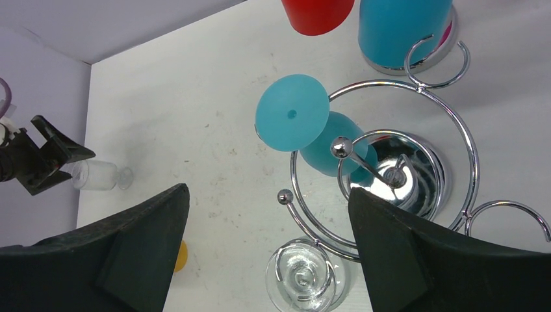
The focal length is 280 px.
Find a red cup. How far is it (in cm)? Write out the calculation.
Pixel: (316, 15)
Endpoints: (288, 17), (345, 17)
Apparent size = 345 - 288 = 57 px
True size: about 6.6 cm
Distance from the camera = focal length * true size / apparent size = 280 * 6.6 / 57 = 32.4 cm
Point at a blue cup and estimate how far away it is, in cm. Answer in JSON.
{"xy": [398, 22], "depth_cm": 23.7}
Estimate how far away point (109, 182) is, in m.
0.651
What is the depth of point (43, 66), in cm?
75.6
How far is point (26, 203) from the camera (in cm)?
68.5
